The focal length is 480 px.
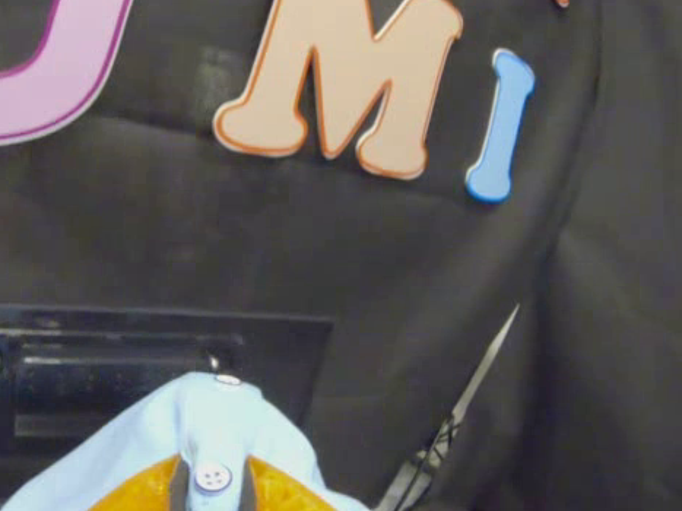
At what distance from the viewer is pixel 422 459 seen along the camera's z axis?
1286 millimetres

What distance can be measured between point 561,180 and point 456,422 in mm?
770

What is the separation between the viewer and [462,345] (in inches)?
36.24

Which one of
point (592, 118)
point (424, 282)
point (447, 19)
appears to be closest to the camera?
point (447, 19)

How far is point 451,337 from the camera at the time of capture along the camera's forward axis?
885 mm

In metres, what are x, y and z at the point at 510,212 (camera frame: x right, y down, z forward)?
(0.320, -0.091, 0.855)

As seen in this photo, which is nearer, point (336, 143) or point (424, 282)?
point (336, 143)

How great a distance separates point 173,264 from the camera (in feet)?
1.61

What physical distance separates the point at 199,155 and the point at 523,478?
126.3 cm

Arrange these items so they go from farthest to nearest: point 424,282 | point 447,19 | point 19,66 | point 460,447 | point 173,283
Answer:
point 460,447, point 424,282, point 447,19, point 173,283, point 19,66

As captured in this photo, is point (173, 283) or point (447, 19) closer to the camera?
point (173, 283)

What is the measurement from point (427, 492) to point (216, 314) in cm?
130.2

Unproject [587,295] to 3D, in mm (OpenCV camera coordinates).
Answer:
(579, 98, 1004)

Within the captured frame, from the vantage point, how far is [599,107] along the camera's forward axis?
100.1 cm

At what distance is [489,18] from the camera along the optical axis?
2.166 feet

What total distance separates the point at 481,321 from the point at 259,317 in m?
0.69

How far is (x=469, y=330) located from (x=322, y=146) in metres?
0.56

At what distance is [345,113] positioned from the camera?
530 mm

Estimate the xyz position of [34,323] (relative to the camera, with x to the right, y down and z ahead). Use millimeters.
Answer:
(-179, 46, 239)

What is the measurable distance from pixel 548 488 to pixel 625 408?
0.37m

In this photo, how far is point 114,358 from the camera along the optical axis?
0.27 meters

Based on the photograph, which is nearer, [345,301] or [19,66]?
[19,66]

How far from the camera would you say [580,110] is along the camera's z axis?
94.0cm
